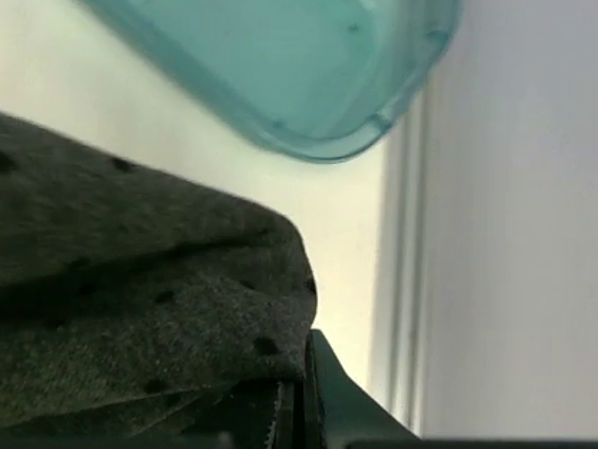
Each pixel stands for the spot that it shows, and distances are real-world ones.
Tell me the distance between the spot at [147, 363] and the spot at [120, 79]. 0.385 m
So which is further, the spot at [421, 144] or the spot at [121, 301]? the spot at [421, 144]
Which is the more distant of the spot at [183, 259] and the spot at [401, 68]? the spot at [401, 68]
Can you tell how far the spot at [120, 79] is from the camera? 0.454 m
Find out if the spot at [7, 317] is farther than 0.05 m from the camera
Yes or no? yes
Depth to the spot at [147, 363], please. 0.114 m
Now find how far the spot at [121, 301] is from the spot at [421, 144]. 0.468 m
